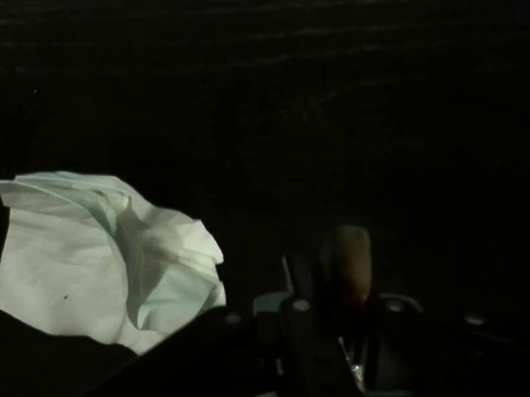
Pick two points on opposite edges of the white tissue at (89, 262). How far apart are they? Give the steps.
True span ≈ 14.4 cm
Edge pixels: (0, 265), (222, 259)
Apparent span = sqrt((222 - 0)^2 + (265 - 259)^2) = 222 px
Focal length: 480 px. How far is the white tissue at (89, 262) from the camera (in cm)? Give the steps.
Depth = focal length * true span / apparent span = 480 * 14.4 / 222 = 31.1 cm
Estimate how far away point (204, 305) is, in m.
0.294
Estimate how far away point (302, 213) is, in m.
0.325
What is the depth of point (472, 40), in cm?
28.7
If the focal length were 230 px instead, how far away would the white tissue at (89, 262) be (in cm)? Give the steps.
Depth = focal length * true span / apparent span = 230 * 14.4 / 222 = 14.9 cm
